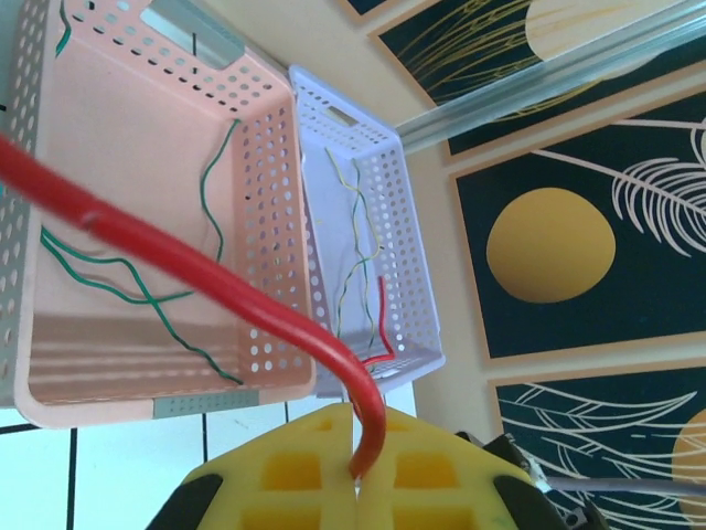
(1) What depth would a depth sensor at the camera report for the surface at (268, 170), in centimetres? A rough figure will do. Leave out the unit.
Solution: 42
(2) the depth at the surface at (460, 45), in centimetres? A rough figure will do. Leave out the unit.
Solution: 61
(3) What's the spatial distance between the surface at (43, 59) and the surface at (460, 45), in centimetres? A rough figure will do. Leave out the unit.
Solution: 53
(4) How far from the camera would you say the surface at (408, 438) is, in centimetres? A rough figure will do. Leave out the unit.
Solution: 7
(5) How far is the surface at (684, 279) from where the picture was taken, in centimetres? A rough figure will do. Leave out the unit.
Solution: 56
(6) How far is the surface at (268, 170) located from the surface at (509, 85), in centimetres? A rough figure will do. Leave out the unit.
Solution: 48
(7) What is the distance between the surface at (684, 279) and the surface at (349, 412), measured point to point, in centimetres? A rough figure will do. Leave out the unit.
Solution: 64
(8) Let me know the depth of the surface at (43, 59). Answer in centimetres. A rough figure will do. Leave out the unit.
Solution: 24
